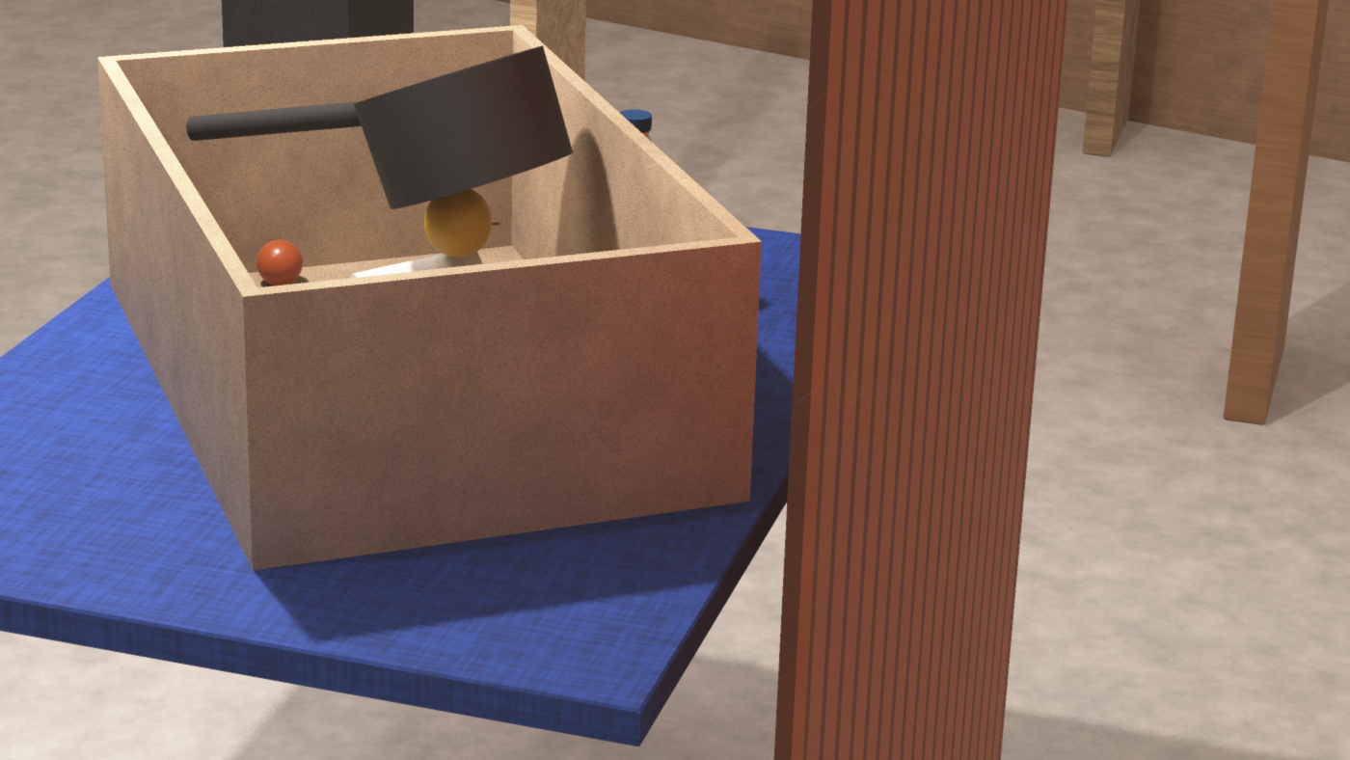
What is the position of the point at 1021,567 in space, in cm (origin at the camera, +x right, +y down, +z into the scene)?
(45.6, 24.7, 364.9)

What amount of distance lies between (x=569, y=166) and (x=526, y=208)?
0.149m

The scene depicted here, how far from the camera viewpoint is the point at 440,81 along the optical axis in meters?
2.294

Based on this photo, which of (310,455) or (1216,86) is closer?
(310,455)

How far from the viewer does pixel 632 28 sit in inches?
231.57

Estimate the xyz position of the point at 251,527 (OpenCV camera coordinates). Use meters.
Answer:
(-0.314, 0.109, 2.053)

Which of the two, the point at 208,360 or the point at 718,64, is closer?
the point at 208,360

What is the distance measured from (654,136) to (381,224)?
2621mm

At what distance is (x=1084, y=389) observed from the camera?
4.195 metres

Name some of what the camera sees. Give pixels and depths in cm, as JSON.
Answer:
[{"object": "ball", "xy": [280, 262], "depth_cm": 255.7}]

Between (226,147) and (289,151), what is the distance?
0.198 feet

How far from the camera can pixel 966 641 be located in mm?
2553

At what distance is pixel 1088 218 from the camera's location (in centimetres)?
488.7

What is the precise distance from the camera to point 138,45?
5662mm

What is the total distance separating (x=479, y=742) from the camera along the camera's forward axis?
3.205m

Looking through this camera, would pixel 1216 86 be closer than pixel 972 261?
No

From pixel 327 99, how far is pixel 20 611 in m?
0.716

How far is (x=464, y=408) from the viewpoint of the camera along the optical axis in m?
2.078
